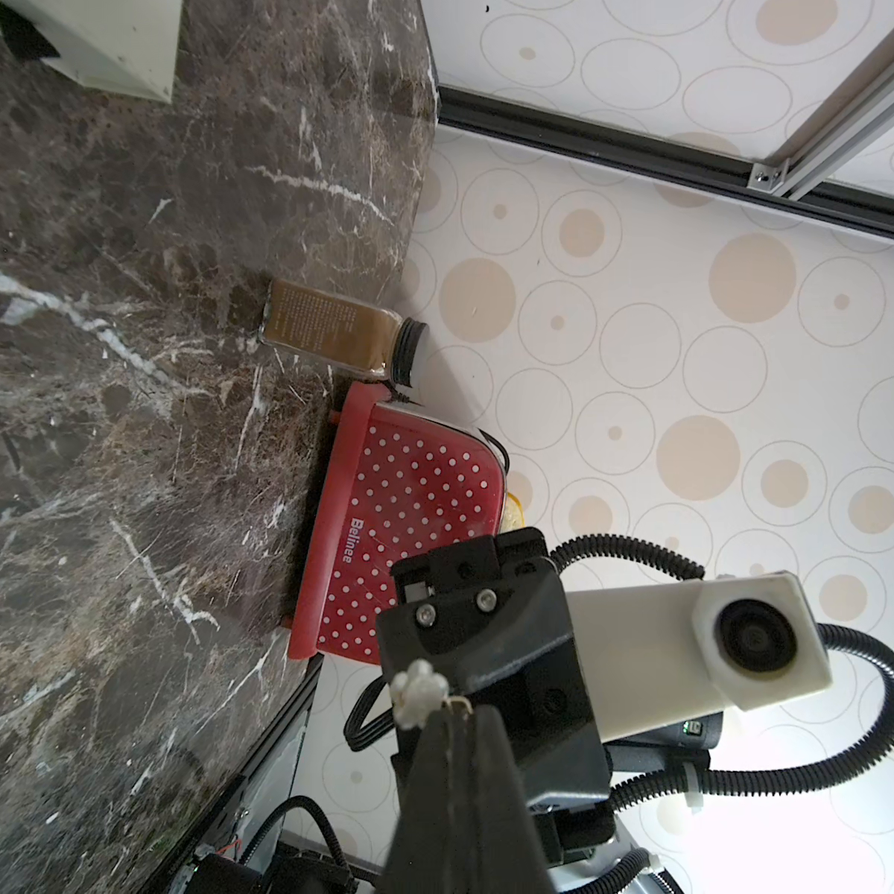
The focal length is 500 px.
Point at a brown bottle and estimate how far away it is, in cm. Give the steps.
Location: (357, 337)
Edges: (265, 312), (414, 355)
Span in the image = √((414 - 265)² + (355 - 312)²) = 155 px
Actual span ≈ 10.2 cm
Depth = focal length × actual span / span in the image = 500 × 10.2 / 155 = 32.9 cm
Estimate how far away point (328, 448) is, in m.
0.526
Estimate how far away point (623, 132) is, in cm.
62.5
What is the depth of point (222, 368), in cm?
30.4
